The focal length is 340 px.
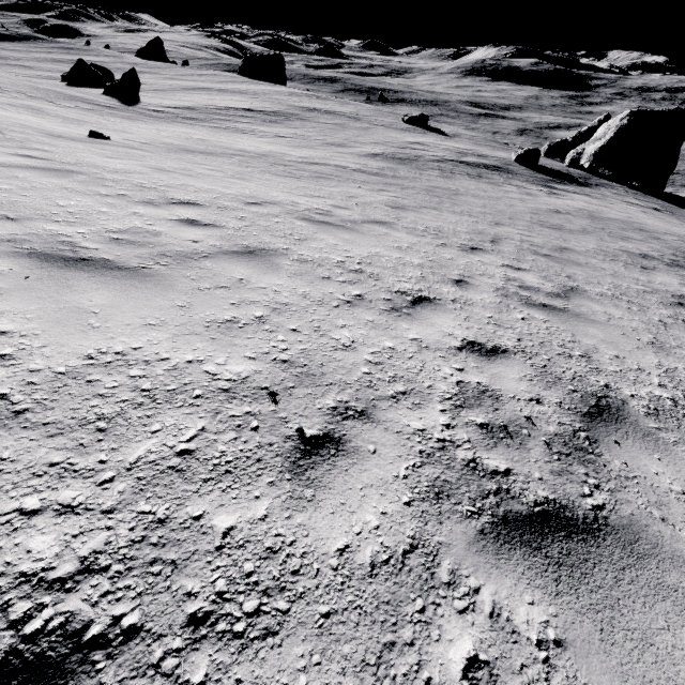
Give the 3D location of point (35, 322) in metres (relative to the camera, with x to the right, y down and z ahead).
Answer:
(-2.01, -0.13, 2.25)

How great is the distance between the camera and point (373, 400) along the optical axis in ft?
8.11

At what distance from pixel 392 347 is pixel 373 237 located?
382cm

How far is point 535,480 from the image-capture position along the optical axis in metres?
2.20

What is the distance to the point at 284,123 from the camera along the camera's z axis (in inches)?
1065

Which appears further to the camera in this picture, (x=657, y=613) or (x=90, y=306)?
(x=90, y=306)

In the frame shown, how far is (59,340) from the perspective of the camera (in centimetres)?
216

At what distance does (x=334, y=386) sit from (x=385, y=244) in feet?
14.2

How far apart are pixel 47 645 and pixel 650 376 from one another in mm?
5439

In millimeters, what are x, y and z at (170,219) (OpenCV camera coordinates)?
(-2349, -1676, 4684)

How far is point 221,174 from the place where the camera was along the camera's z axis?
896 centimetres

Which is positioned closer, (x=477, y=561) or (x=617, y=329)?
(x=477, y=561)

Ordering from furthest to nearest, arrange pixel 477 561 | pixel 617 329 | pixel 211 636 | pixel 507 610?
pixel 617 329 > pixel 477 561 > pixel 507 610 > pixel 211 636

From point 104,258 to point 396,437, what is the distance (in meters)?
3.18

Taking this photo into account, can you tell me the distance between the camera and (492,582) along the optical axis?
1.56 m

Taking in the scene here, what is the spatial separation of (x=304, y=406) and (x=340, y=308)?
1607mm

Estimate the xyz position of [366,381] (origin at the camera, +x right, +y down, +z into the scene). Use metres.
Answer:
(0.19, 0.30, 2.66)

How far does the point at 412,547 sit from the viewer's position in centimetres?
160

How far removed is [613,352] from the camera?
4375 mm

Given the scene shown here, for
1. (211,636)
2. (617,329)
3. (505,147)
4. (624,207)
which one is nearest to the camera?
(211,636)

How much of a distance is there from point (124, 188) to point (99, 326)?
4.33 meters

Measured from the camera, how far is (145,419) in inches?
71.7
